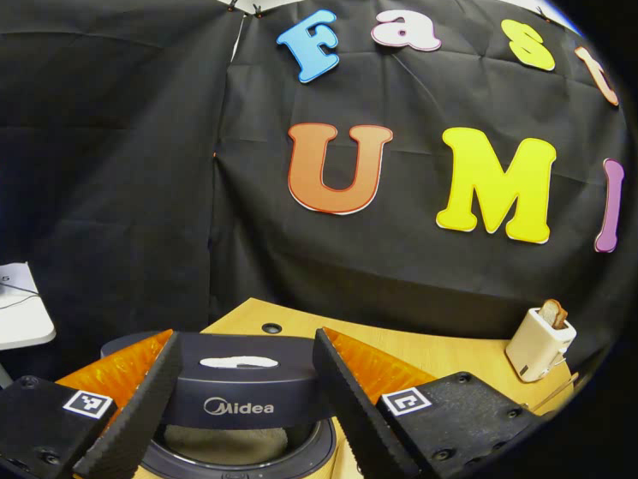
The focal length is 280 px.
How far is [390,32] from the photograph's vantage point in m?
0.601

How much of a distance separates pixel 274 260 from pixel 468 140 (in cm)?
68.1

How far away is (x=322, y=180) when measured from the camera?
774 mm

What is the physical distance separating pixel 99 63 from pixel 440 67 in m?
1.002

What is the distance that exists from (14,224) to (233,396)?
90.9cm

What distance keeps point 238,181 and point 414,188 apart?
21.37 inches

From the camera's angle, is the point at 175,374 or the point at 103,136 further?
the point at 103,136

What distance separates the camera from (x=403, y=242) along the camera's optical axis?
70.1 centimetres

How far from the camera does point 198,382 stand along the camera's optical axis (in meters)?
0.115

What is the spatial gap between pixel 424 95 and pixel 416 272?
1.748 feet

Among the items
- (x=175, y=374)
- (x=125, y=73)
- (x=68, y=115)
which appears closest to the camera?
(x=175, y=374)

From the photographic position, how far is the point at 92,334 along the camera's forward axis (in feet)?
2.291

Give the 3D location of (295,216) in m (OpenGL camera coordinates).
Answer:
(-0.067, 0.077, -0.800)

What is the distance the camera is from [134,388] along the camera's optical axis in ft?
0.244

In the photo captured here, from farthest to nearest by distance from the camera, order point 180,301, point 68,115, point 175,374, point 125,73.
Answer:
point 180,301, point 125,73, point 68,115, point 175,374

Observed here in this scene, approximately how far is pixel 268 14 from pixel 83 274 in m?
1.341

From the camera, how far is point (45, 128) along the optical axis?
0.409 meters

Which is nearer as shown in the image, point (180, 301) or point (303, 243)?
point (303, 243)

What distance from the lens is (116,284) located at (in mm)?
735

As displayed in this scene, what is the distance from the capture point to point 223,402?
4.60 inches

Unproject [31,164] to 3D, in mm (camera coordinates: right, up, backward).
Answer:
(-792, 233, -416)

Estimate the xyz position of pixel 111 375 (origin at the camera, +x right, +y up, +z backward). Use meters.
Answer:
(-0.081, -0.069, -0.077)

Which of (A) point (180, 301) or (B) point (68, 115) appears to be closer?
(B) point (68, 115)
